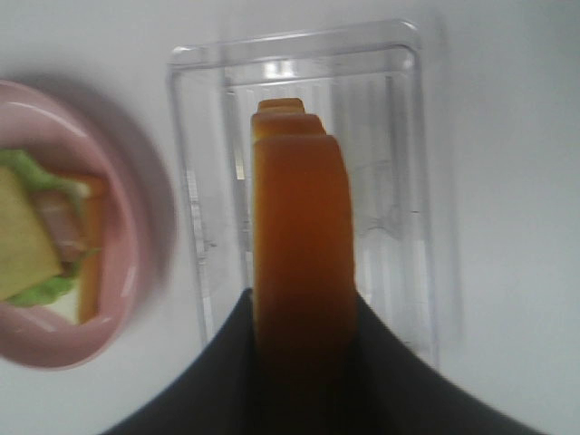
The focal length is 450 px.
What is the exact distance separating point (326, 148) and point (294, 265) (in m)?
0.024

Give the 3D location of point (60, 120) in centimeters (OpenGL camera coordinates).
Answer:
(-15.5, 5.5, -30.8)

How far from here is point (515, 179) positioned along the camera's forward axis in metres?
0.252

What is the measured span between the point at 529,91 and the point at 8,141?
340 millimetres

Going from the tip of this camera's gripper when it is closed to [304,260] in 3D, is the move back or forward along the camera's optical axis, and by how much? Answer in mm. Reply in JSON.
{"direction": "back", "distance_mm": 38}

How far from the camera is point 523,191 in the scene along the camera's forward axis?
251 mm

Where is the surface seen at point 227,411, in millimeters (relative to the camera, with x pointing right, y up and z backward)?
(-9, -31, -66)

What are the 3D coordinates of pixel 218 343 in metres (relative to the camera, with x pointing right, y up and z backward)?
(-0.014, -0.028, -0.089)

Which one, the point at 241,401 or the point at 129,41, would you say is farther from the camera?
the point at 129,41

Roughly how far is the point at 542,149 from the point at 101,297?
0.305 meters

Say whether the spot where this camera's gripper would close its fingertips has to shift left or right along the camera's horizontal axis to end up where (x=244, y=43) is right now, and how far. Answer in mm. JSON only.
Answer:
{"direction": "left", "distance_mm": 28}

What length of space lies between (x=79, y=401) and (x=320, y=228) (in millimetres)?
361

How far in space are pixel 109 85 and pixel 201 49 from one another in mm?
71

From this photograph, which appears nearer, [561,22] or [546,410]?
[561,22]

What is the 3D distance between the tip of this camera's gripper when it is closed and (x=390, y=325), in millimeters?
181

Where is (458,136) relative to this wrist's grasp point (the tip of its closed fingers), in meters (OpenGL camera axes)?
(0.094, 0.068, -0.135)

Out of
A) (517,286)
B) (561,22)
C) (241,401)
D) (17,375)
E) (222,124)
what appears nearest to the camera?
(241,401)

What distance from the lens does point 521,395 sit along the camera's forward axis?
0.270 meters

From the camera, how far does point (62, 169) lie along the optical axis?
0.320 meters

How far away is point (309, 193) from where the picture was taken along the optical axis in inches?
3.30

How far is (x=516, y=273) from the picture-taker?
0.851ft

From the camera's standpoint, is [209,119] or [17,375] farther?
[17,375]

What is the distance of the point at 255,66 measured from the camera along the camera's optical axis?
0.908 ft

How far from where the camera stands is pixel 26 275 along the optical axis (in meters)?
0.313

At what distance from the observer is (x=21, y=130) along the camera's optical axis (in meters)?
0.323

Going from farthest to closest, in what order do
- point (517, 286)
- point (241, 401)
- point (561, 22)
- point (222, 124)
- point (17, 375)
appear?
point (17, 375)
point (222, 124)
point (517, 286)
point (561, 22)
point (241, 401)

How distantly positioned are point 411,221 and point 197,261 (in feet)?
0.479
